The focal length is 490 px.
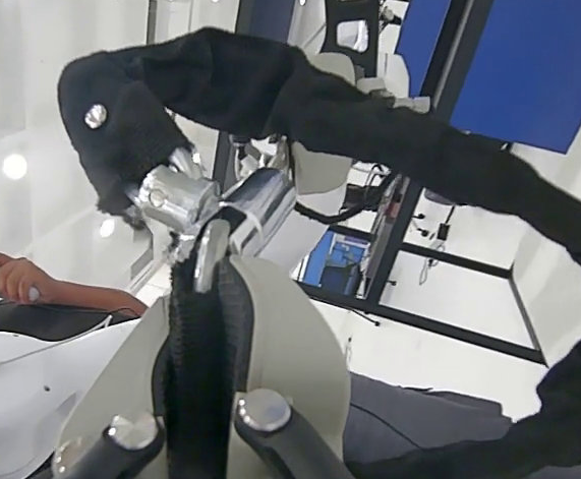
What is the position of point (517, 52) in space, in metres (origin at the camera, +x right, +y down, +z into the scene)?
(0.751, -0.625, 1.813)

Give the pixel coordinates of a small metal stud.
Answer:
[100,115]

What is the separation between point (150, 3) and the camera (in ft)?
19.293

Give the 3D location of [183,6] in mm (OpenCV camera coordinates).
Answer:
(-1407, -2978, 6426)

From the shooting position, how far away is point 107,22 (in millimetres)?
5296

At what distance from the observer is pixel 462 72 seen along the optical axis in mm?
736

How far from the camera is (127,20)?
5.631 metres

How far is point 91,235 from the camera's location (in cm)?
555.1

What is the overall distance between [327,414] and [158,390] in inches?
1.34

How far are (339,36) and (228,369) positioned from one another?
11.61 inches

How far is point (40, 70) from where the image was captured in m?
4.527

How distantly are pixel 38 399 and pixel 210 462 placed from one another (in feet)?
1.192

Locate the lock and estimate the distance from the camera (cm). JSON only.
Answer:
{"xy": [168, 187], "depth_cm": 11.8}

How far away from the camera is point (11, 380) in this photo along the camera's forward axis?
383 millimetres

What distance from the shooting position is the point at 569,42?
1.782 m

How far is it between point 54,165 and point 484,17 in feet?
16.397
